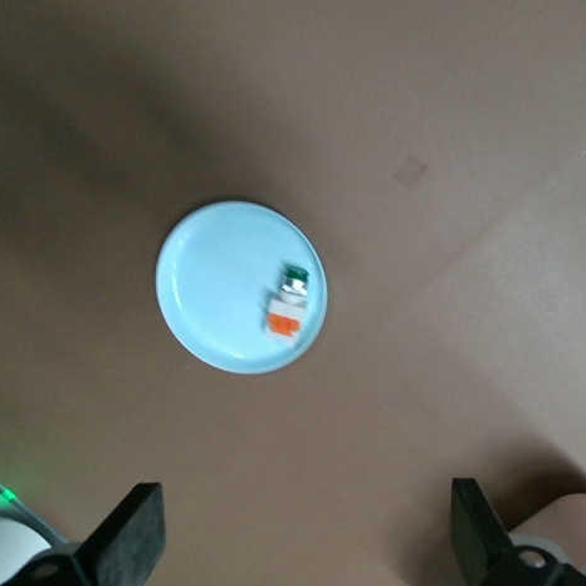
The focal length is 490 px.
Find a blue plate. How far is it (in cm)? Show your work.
Position in the image: (226, 254)
Endpoints: (241, 201), (241, 372)
Size in pixels = 372 - 201 = 171 px
Real size ≈ 18.6 cm
Distance = focal length × real size / size in pixels = 490 × 18.6 / 171 = 53.3 cm
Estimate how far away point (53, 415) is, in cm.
59.5
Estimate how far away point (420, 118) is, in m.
0.470
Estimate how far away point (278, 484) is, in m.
0.587
